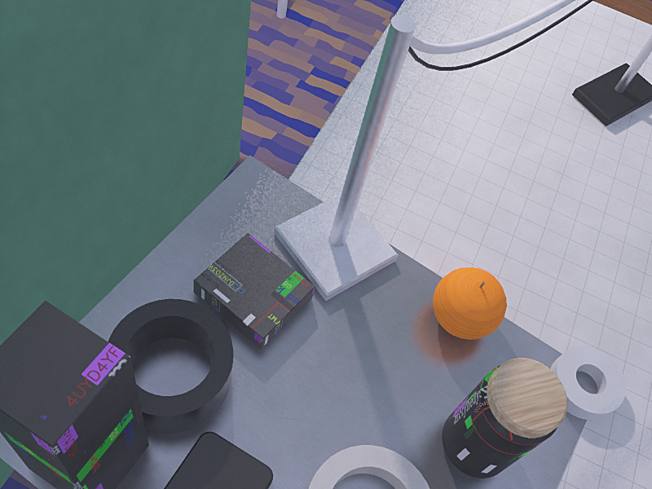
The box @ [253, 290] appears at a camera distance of 682 millimeters.
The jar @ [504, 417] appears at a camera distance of 537 millimeters.
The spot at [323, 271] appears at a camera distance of 720 millimeters.
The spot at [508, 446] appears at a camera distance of 559 millimeters.
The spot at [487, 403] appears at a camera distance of 557 millimeters.
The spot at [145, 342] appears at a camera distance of 654 millimeters.
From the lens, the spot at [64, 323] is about 453 millimeters away.
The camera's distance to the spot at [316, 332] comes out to 698 millimeters.
